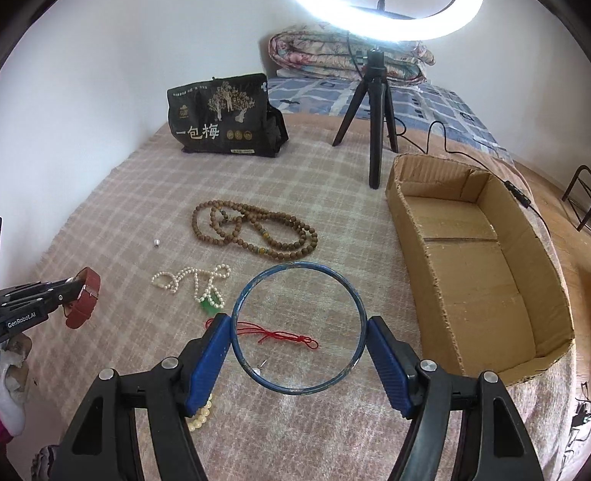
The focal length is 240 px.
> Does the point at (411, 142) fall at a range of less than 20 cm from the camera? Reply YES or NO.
NO
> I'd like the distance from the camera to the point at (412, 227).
About 18.3 cm from the camera.
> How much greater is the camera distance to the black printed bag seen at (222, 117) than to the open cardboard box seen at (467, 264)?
The black printed bag seen at (222, 117) sits 14.8 cm further back.
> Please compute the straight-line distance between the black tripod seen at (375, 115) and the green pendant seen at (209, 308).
Somewhere around 31.4 cm.
